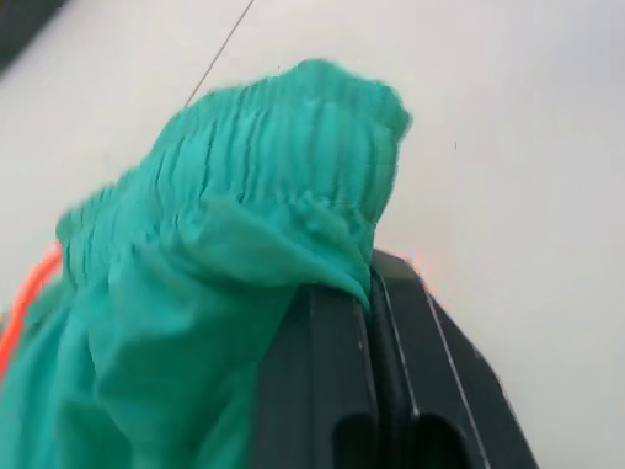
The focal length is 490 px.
**Question:** Pixel 119,186 is further than pixel 95,344 by how much? Give it in cm. Round it. Answer in JSON.
**Answer:** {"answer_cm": 4}

**Question:** I'm trying to figure out if pixel 73,284 or pixel 145,320 is closer to the camera. Which? Answer in JSON.
**Answer:** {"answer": "pixel 145,320"}

**Question:** depth of pixel 254,256
Give it in cm. Round it. Answer in JSON.
**Answer:** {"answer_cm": 8}

**Question:** Estimate the distance from the camera to pixel 375,280. Give it in cm. Round it. Answer in JSON.
**Answer:** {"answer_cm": 8}

**Question:** How far back from the lens is pixel 53,325? Give it in cm. Round it. Answer in JSON.
**Answer:** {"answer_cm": 14}

**Question:** Not the pixel distance, the real one: how far is pixel 145,320 from pixel 53,325? Give it in cm. Round it. Answer in JSON.
**Answer:** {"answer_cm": 7}

**Question:** Measure pixel 119,186 to pixel 375,280, straight line. Give it in cm. Round it. Answer in JSON.
**Answer:** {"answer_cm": 9}

